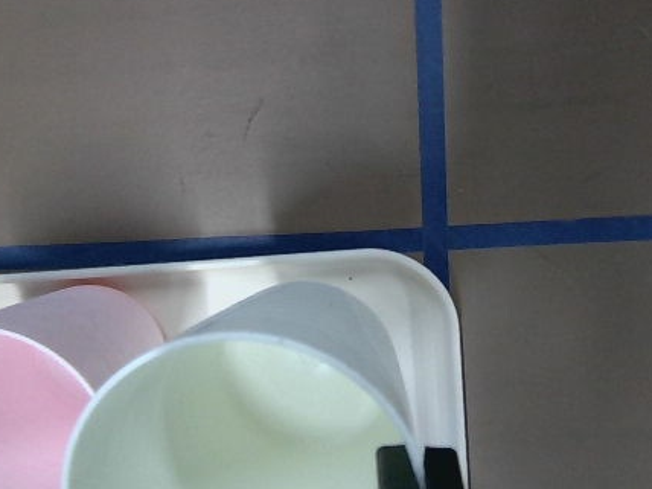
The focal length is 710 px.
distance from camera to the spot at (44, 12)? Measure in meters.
0.273
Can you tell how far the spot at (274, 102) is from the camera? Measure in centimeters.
27.2
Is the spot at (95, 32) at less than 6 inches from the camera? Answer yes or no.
No
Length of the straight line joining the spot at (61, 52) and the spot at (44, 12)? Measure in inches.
0.6
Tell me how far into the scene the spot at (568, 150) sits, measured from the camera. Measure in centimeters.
26.5
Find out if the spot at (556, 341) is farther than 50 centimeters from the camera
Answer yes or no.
No
